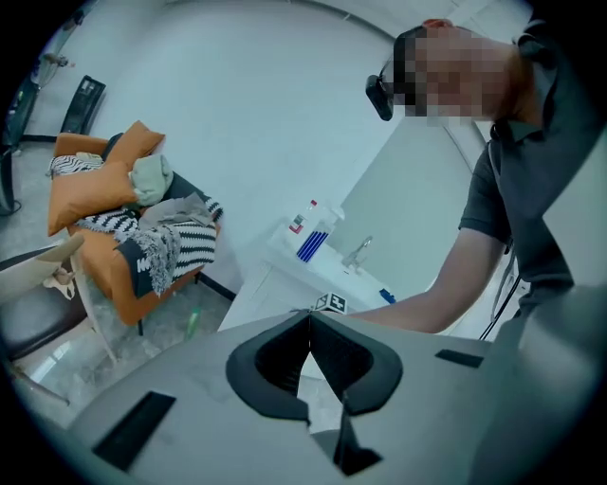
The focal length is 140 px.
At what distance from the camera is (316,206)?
719 millimetres

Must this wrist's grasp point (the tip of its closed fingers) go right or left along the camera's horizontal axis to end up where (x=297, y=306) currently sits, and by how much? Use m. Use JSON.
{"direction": "left", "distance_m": 0.038}

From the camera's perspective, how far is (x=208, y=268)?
3.146 feet

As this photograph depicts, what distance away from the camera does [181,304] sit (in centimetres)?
72.6

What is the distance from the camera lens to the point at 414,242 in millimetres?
1173

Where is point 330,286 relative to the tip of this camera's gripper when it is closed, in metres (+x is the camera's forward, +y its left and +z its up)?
(0.359, -0.078, -0.097)

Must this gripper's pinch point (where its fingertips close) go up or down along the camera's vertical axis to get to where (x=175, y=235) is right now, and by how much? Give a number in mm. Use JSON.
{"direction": "up", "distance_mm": 82}

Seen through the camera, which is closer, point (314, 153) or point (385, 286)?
point (314, 153)

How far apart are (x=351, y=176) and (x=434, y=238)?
116.2 centimetres

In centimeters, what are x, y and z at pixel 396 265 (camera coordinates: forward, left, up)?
(123.1, -88.2, -22.5)

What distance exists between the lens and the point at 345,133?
2.470ft

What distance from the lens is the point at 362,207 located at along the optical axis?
1063mm

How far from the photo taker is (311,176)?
0.83 metres

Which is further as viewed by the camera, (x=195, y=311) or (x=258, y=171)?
(x=258, y=171)

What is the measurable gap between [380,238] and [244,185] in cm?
112.2

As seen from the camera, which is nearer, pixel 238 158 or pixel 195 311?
pixel 195 311

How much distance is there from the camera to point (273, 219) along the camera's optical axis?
2.923 feet

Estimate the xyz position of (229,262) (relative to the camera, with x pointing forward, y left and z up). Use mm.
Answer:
(961, 542, -148)

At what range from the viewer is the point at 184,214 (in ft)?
2.16

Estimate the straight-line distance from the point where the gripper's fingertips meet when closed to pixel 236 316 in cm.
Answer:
56.2

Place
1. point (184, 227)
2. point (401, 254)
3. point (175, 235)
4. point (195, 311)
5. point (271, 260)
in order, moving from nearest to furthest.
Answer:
point (271, 260) → point (175, 235) → point (184, 227) → point (195, 311) → point (401, 254)

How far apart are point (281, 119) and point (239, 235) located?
790 mm

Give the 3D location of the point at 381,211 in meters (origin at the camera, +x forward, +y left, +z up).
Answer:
(1.077, -0.627, 0.252)

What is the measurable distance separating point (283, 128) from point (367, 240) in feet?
2.79

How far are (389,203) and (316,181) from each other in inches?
26.17

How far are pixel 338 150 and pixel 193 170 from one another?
0.96 metres

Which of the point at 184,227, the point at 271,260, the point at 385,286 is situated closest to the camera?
the point at 271,260
